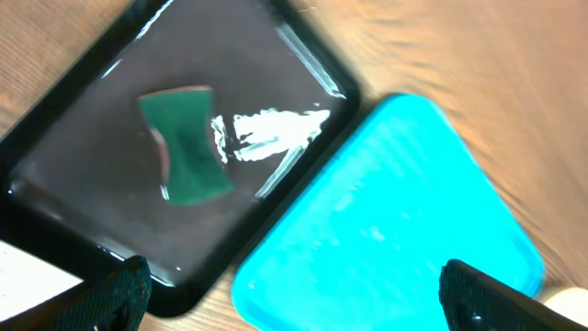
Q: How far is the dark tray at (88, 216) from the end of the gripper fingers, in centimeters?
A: 23.3 centimetres
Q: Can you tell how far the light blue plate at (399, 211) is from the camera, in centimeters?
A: 35.5 centimetres
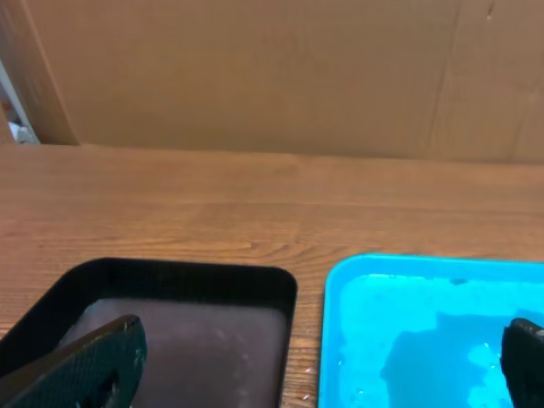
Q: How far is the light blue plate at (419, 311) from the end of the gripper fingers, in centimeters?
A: 24.7 centimetres
